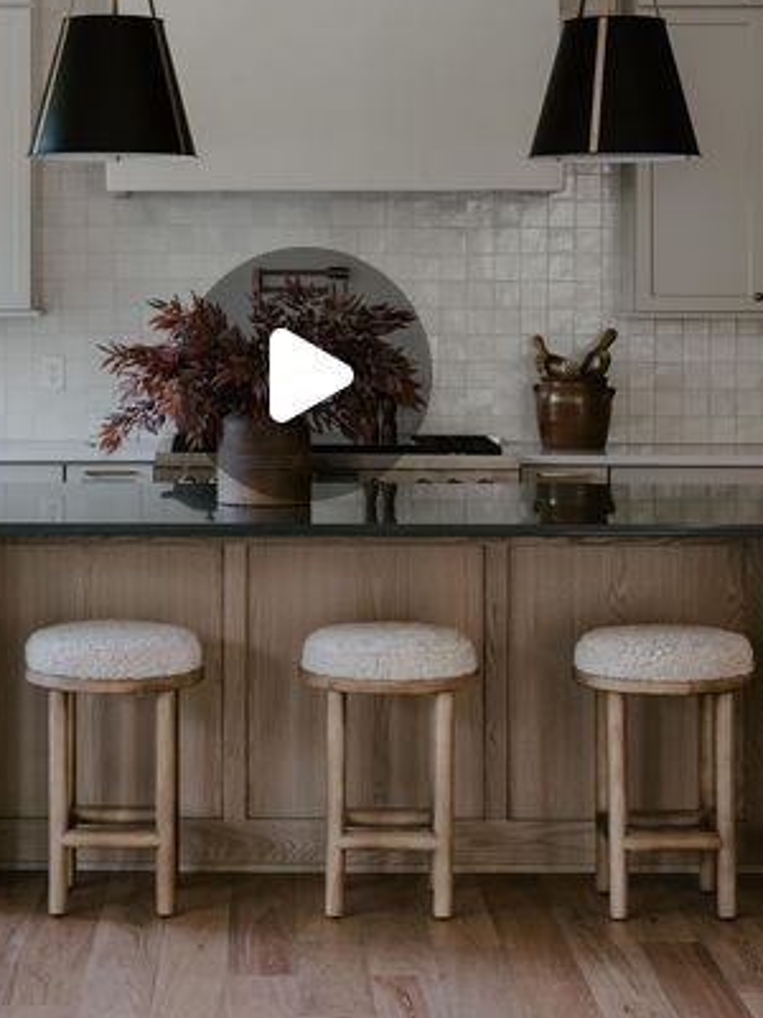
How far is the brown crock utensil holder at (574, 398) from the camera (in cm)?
599.6
